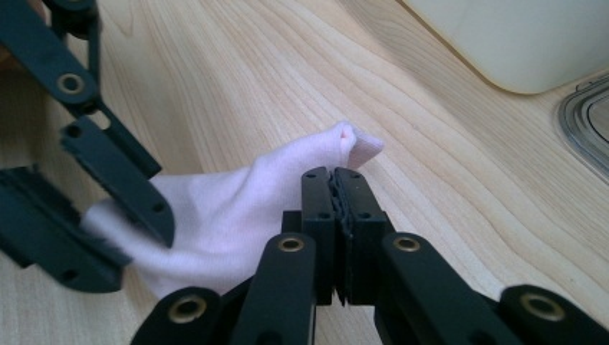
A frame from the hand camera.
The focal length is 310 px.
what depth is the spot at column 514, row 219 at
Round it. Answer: 5 inches
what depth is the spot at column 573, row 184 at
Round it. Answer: 6 inches
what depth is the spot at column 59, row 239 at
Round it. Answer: 3 inches
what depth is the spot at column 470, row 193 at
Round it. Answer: 6 inches
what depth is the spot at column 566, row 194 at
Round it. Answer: 6 inches
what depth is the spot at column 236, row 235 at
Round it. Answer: 3 inches
